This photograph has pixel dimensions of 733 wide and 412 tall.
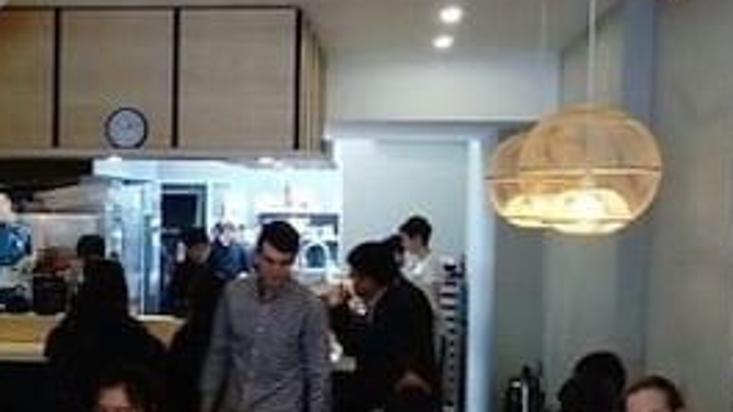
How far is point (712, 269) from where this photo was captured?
460 cm

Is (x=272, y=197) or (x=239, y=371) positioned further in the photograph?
(x=272, y=197)

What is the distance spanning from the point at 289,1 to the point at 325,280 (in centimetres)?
442

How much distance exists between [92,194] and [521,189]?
3.62 meters

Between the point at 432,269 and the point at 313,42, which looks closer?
the point at 313,42

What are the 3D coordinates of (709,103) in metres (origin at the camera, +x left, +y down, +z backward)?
(-1.16, -0.35, -4.72)

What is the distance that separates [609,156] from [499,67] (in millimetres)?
4562

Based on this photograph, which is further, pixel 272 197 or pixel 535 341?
pixel 272 197

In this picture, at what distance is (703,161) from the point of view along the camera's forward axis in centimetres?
472

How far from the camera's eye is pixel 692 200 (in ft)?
15.9

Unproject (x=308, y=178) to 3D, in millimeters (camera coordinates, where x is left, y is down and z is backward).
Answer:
(548, -257, -12313)

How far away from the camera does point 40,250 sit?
6.48m

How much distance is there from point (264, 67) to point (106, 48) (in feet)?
2.23

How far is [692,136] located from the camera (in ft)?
16.0

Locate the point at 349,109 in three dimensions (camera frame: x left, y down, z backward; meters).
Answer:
(0.11, -0.60, -8.32)

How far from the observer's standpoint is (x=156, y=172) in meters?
9.99

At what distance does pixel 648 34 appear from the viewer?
5.49 meters

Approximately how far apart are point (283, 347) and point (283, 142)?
129 centimetres

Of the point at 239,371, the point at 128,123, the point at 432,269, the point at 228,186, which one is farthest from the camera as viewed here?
the point at 228,186

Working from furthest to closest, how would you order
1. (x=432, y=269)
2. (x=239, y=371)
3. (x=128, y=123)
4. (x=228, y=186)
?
(x=228, y=186)
(x=432, y=269)
(x=128, y=123)
(x=239, y=371)

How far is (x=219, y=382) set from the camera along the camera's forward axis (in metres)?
4.58

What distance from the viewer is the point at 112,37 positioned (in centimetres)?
557

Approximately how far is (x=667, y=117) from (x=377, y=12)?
1.41m
